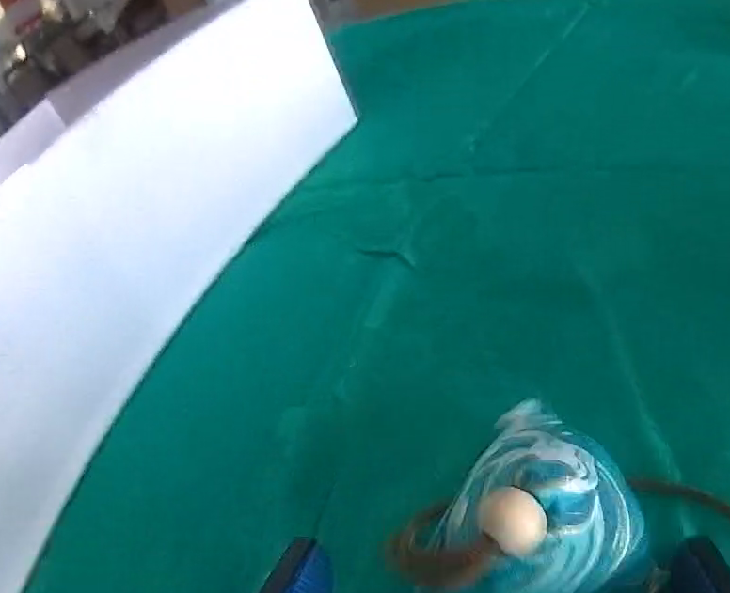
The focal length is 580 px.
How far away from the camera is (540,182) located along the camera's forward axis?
22.4 centimetres

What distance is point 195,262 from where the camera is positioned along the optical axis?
274mm

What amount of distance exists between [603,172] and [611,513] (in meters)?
0.160

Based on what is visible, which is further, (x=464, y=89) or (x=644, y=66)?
(x=464, y=89)

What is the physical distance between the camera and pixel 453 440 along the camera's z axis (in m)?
0.155

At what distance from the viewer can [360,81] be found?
1.281 ft

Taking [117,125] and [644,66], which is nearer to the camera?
[117,125]

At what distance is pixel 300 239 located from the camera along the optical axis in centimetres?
26.6

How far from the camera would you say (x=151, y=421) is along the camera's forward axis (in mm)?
221

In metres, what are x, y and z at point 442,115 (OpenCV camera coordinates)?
(0.038, -0.099, 0.303)

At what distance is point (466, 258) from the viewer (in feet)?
0.681

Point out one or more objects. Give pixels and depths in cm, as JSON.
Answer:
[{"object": "small blue-and-white swirled pouch", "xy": [560, 527], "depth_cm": 8.9}, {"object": "green tablecloth", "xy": [694, 264], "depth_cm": 16.3}, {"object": "white box wall", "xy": [36, 302], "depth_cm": 20.7}]

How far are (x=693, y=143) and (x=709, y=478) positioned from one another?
0.154 metres

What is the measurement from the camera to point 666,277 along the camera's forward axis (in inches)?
6.46

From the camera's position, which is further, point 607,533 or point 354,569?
point 354,569

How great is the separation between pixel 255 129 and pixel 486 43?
174 millimetres

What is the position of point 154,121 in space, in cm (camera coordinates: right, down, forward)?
(-9.7, -8.1, 24.4)

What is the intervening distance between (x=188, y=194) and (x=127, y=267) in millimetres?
46
